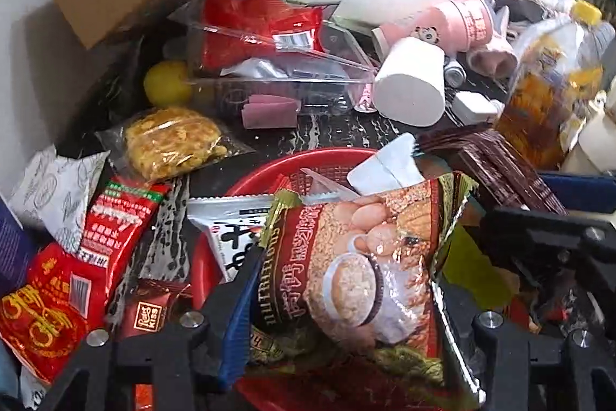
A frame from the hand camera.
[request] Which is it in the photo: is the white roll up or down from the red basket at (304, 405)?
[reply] Up
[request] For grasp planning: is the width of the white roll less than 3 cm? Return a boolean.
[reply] False
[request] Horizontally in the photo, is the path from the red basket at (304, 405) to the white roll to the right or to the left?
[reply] Right
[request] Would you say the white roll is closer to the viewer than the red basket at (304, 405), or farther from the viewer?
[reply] Farther
